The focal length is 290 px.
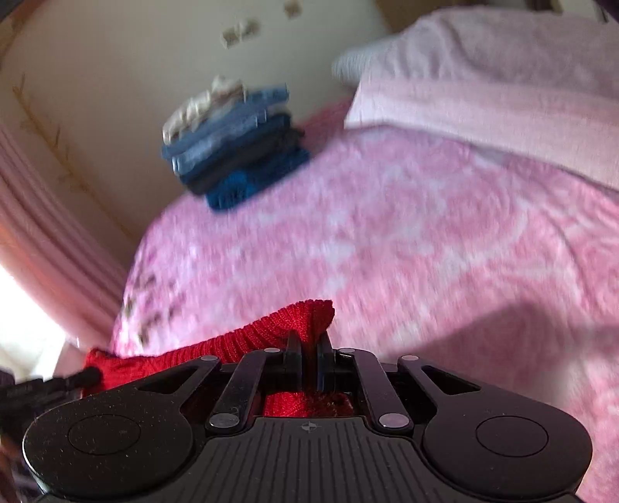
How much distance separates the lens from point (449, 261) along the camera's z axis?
0.876 ft

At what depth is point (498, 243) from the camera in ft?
0.813

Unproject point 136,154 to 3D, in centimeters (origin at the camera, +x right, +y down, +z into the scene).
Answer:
(-98.0, -66.3, 135.5)

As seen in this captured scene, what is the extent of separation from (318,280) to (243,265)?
0.141 meters

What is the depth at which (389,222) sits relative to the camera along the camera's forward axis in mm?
348

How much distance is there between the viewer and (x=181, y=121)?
0.503 m

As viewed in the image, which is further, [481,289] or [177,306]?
[177,306]

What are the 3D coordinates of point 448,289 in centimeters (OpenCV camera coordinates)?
(13.0, 1.7, 24.7)

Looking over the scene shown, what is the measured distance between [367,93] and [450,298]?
452 millimetres

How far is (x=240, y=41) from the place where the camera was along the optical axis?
46.46 inches

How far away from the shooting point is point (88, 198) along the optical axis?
124.5 centimetres

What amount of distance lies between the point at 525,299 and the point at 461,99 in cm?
30.3

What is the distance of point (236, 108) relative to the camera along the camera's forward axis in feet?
1.666

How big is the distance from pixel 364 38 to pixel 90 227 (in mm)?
1862

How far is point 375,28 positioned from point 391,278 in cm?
178.0

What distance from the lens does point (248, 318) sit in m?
0.338

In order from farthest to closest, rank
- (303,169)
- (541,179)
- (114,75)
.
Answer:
(114,75)
(303,169)
(541,179)

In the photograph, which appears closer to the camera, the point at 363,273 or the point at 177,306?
the point at 363,273

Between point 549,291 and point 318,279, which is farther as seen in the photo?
point 318,279

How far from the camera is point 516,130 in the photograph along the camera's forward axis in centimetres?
27.3

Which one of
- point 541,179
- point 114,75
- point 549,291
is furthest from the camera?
point 114,75

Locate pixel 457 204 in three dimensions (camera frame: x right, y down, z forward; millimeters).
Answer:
(178, -79, 310)

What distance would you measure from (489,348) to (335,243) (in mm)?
228
